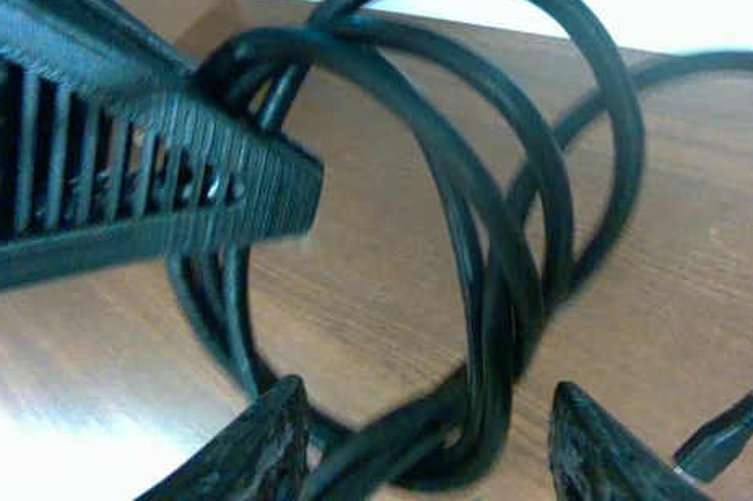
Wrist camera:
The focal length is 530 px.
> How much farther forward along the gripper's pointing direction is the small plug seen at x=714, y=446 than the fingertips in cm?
17.8 cm
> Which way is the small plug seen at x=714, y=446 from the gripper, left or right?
right
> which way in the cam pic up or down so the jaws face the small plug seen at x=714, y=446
down
